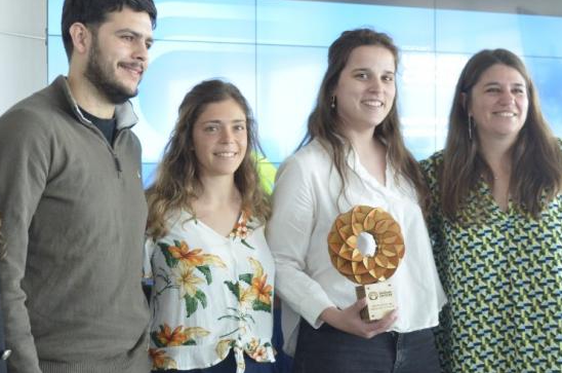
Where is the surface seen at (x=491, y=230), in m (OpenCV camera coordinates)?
(0.54, 0.11, 2.28)

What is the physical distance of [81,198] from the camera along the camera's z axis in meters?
1.81

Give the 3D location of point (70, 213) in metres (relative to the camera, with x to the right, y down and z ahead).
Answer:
(-0.44, 0.06, 1.80)

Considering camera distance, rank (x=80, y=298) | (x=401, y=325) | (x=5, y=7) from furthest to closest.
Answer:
1. (x=5, y=7)
2. (x=401, y=325)
3. (x=80, y=298)

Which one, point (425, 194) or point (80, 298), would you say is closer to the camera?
point (80, 298)

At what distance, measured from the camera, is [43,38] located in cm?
722

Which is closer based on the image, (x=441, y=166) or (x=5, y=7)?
(x=441, y=166)

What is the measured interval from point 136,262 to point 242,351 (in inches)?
12.9

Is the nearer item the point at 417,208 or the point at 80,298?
the point at 80,298

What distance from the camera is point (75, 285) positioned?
1.80 metres

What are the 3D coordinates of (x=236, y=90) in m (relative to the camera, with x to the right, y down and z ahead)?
(-0.12, -0.26, 2.33)

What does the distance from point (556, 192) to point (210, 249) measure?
904mm

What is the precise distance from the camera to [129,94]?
6.49 ft

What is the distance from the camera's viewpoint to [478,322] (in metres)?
2.27

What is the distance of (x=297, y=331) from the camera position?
2202 millimetres

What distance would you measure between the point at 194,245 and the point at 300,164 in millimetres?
356

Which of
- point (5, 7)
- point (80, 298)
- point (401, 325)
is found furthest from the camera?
point (5, 7)

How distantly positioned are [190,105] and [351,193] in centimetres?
49

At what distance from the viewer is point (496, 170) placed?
2.38 meters

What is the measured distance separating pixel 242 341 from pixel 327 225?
1.21 feet

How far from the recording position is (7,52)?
7.00 meters

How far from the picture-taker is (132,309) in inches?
74.7

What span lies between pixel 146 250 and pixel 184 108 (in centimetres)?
45
